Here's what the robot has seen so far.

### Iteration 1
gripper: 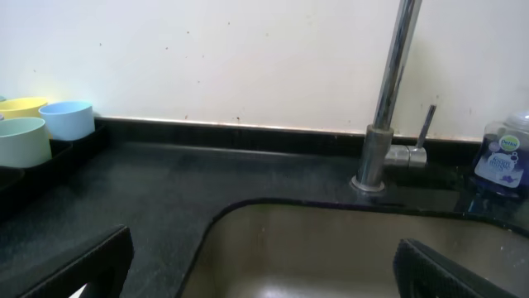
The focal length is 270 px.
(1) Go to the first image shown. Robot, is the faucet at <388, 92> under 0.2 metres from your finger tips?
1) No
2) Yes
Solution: 1

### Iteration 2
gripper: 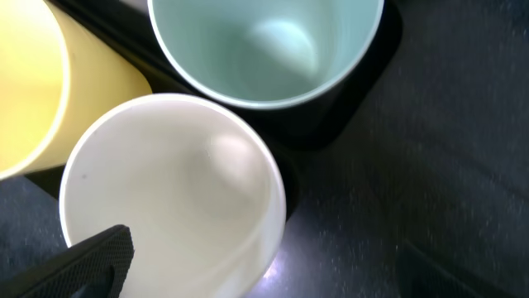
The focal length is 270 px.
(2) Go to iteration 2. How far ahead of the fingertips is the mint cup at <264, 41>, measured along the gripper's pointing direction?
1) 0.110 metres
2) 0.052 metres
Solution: 1
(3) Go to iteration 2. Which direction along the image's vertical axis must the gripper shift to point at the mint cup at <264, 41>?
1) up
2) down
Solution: 1
